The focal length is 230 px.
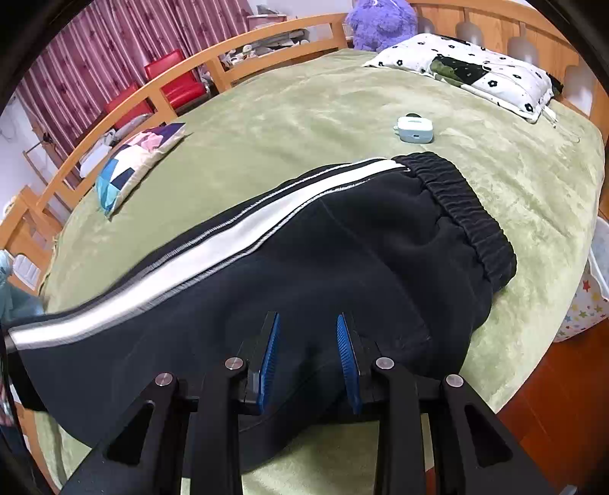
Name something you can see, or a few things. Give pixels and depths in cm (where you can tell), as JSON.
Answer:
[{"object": "purple plush", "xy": [380, 23]}, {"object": "flowered pillow", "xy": [475, 72]}, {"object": "patterned cushion", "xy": [133, 160], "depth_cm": 48.4}, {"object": "green bed cover", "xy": [304, 106], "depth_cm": 47.4}, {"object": "pale blue case", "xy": [414, 129], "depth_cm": 29.4}]

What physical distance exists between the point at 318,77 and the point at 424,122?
0.542 m

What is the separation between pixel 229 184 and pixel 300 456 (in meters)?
0.381

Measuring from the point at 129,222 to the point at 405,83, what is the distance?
79.3 cm

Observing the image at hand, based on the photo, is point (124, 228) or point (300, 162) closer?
point (300, 162)

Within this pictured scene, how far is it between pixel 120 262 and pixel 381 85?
0.748m

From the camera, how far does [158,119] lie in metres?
0.723

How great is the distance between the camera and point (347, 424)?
0.145 metres

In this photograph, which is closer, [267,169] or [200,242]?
[200,242]

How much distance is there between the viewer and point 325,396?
0.118m

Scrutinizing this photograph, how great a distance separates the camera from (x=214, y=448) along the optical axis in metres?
0.040

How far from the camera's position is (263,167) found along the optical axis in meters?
0.360

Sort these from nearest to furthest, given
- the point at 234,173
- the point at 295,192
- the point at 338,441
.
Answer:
1. the point at 338,441
2. the point at 295,192
3. the point at 234,173

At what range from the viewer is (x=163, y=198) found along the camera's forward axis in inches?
16.36

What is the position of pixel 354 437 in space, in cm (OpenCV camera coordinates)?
(3.4, 13.4, 13.8)

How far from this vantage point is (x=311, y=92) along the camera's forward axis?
53.7cm

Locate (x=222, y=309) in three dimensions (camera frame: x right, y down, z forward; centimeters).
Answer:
(-7.1, 4.1, 18.1)

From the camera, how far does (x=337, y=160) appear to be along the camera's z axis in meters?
0.318
